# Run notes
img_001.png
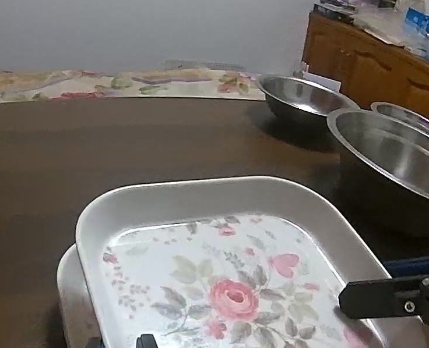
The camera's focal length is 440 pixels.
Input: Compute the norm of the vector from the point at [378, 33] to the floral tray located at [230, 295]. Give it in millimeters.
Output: ~2038 millimetres.
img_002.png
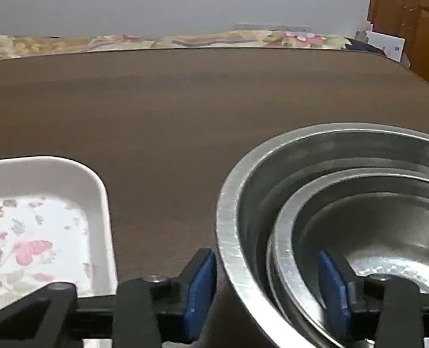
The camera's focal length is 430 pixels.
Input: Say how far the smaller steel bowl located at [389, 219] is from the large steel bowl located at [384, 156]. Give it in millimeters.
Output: ~33 millimetres.
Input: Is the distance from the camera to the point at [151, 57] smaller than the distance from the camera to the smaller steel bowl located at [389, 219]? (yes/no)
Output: No.
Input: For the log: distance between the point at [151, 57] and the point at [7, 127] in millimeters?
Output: ~198 millimetres.
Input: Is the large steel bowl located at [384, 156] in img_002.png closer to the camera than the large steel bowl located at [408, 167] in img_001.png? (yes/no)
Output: Yes.
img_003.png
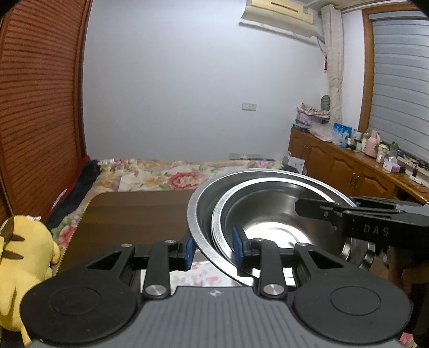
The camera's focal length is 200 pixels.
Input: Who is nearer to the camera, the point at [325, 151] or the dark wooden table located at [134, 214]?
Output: The dark wooden table located at [134, 214].
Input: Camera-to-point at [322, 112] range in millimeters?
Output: ~2002 millimetres.
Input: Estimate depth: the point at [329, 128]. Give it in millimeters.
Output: ~1896 millimetres.
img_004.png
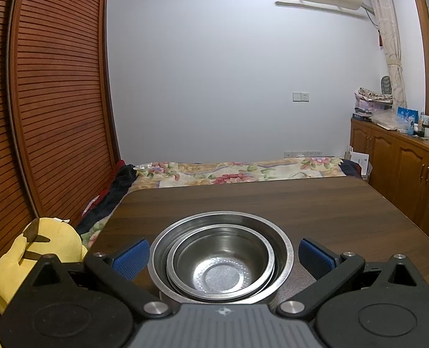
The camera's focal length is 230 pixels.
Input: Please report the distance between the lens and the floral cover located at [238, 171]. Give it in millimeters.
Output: ~1477 millimetres.
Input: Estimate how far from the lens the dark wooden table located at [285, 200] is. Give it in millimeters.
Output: ~532 millimetres.
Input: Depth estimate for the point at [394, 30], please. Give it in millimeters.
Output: ~1379 millimetres.
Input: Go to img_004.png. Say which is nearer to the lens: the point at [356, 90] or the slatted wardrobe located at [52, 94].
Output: The slatted wardrobe located at [52, 94].
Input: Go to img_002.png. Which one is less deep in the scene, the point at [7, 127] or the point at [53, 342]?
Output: The point at [53, 342].
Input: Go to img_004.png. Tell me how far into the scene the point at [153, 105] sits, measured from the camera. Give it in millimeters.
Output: ~2223 millimetres.
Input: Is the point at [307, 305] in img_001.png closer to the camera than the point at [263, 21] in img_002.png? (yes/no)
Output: Yes.
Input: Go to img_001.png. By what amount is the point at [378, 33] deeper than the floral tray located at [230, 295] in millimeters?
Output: ~1720 millimetres.
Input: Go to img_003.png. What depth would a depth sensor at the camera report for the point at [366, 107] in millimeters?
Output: ~1511 millimetres.
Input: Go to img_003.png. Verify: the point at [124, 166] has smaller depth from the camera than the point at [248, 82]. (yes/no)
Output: Yes.
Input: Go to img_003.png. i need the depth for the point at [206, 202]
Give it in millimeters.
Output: ~181 millimetres.
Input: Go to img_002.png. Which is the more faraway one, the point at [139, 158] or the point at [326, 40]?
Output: The point at [326, 40].
